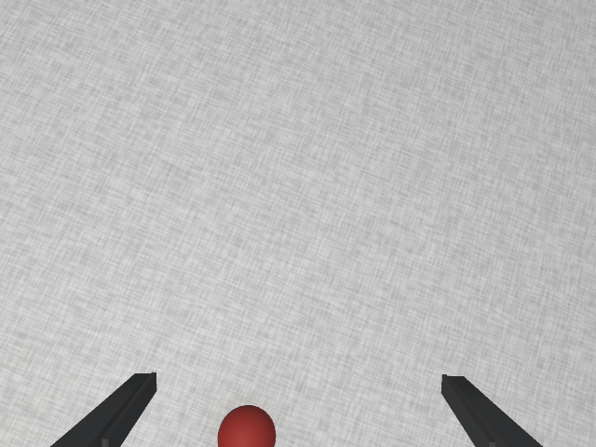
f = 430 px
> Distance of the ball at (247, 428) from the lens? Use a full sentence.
The ball at (247, 428) appears at a camera distance of 27.9cm.
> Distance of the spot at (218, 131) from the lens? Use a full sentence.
The spot at (218, 131) appears at a camera distance of 35.4cm.
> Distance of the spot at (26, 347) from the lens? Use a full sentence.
The spot at (26, 347) appears at a camera distance of 31.2cm.
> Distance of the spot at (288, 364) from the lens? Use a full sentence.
The spot at (288, 364) appears at a camera distance of 32.4cm.
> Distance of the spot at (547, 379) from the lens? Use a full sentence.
The spot at (547, 379) appears at a camera distance of 33.8cm.
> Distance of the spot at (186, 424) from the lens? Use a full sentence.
The spot at (186, 424) appears at a camera distance of 31.1cm.
